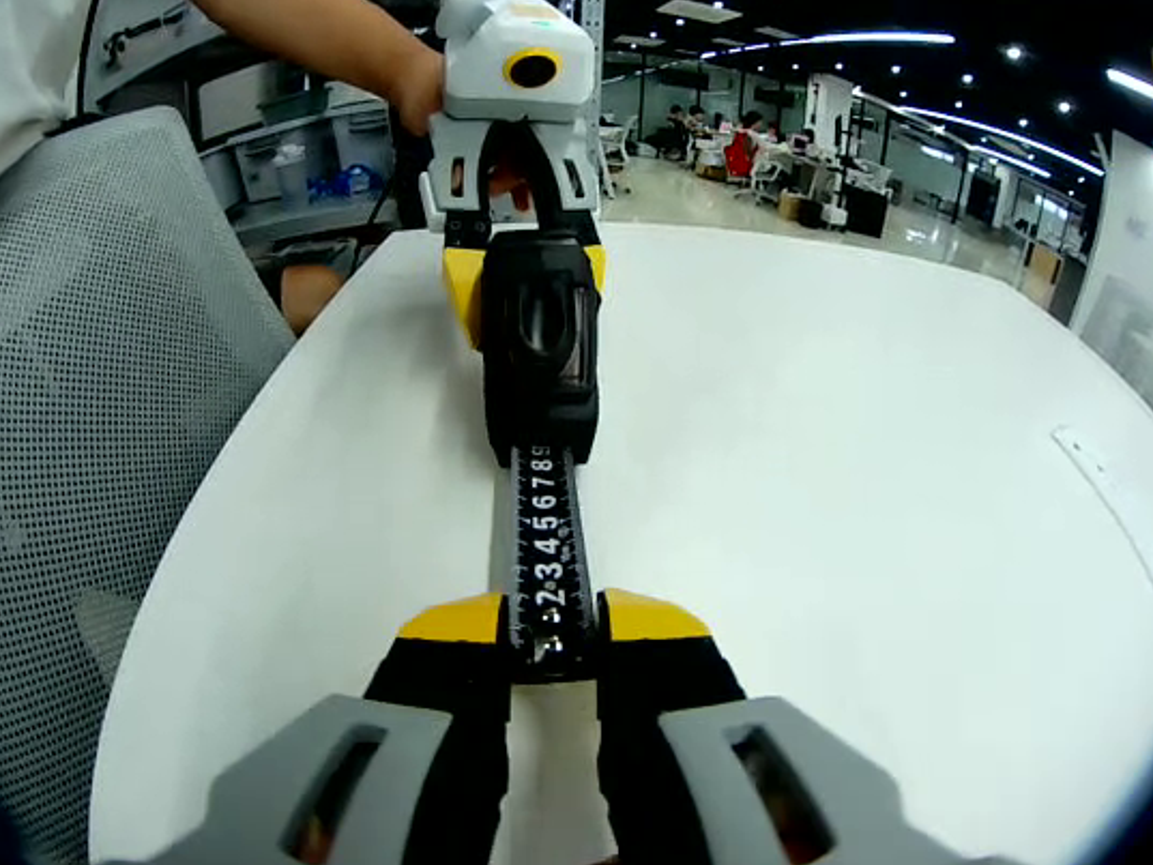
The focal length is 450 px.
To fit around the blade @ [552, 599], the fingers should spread 0.020 m.
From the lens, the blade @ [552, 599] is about 0.109 m away.
